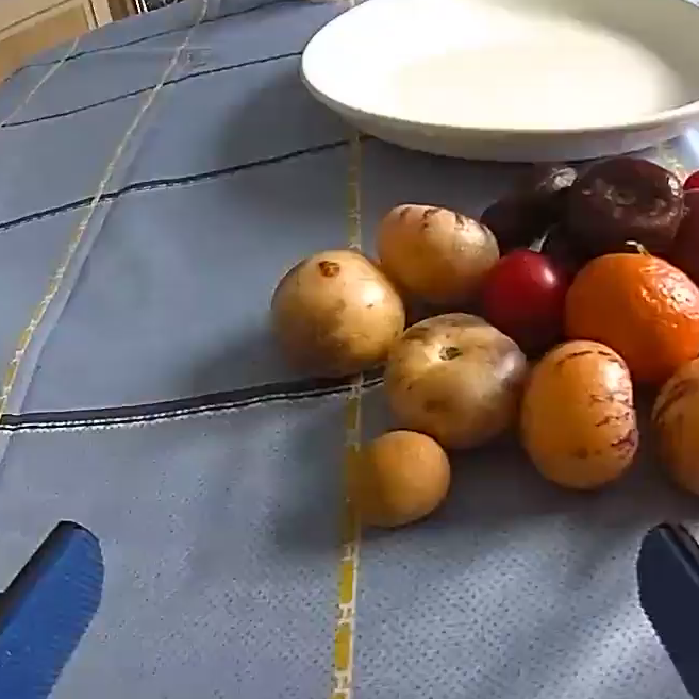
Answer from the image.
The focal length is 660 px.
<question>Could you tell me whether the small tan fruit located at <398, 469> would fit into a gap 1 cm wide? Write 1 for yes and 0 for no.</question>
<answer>0</answer>
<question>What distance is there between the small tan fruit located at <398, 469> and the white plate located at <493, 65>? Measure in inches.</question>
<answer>11.5 in</answer>
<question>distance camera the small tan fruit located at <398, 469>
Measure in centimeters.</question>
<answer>17.3 cm</answer>
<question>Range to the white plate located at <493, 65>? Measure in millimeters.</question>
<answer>371 mm</answer>
